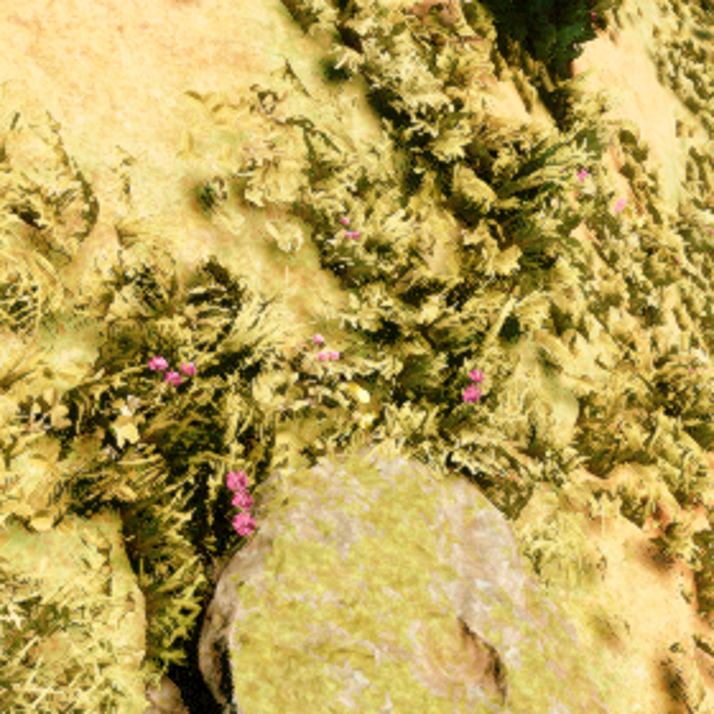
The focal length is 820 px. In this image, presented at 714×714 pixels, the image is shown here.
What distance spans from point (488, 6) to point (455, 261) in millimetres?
2031

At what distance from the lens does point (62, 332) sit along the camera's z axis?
8.73 feet

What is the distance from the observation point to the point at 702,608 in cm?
364

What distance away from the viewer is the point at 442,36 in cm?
433

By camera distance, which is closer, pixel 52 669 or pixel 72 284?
pixel 52 669

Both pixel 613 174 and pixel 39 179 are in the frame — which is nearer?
pixel 39 179

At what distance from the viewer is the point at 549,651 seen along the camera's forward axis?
113 inches

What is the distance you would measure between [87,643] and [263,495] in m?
0.72

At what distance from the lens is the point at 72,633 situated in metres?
2.44

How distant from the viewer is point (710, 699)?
3447mm

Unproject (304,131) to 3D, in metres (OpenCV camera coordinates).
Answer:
(-0.23, -0.97, 3.46)

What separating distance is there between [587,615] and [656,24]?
25.1 ft

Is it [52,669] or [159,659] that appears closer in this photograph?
[52,669]

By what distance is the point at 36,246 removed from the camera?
2.66 m

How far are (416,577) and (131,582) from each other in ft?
3.01

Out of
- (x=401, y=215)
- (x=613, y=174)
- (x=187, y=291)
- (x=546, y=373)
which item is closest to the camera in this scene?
(x=187, y=291)

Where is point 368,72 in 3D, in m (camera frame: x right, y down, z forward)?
(0.05, -1.32, 3.73)

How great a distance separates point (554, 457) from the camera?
3.57m

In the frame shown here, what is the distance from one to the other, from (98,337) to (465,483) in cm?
153

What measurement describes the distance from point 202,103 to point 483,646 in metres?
2.24

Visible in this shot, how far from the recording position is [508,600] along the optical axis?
277 centimetres

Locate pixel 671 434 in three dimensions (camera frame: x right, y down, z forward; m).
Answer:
(1.61, 0.39, 4.21)

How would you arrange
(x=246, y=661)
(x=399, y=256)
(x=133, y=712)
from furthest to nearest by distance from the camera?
(x=399, y=256) → (x=133, y=712) → (x=246, y=661)
